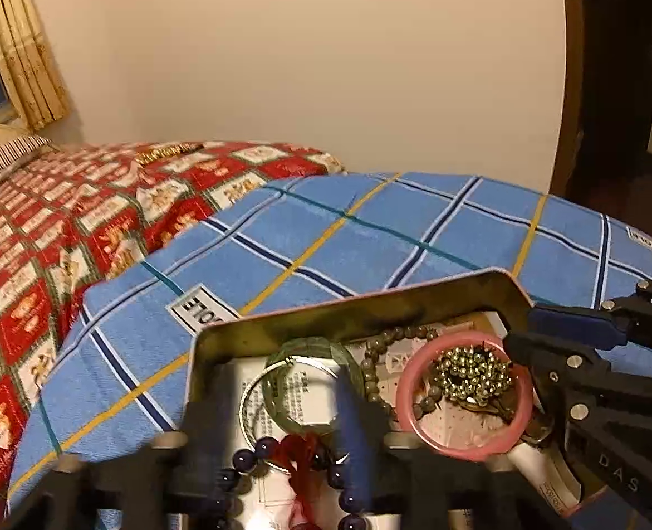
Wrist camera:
Operator: Report the depth value at the spot at pixel (461,442).
Robot: approximately 16.4 centimetres
Operator: Report the depth value at the blanket at (334,237).
Robot: approximately 30.3 centimetres
Operator: Report the depth value at the bed at (0,259).
Robot: approximately 42.7 centimetres
Operator: Report the depth value at the tin at (357,306).
Robot: approximately 20.1 centimetres
Operator: Report the depth value at the spot at pixel (60,76).
Robot: approximately 141.8 centimetres
Operator: Report the depth value at the spot at pixel (201,169).
Robot: approximately 47.9 centimetres
Operator: For the spot at pixel (258,291) and the spot at pixel (313,520), whose distance to the camera is larger?
Robot: the spot at pixel (258,291)
Operator: How far off is the spot at pixel (215,419) from whoever took this picture?
Robot: approximately 8.9 centimetres
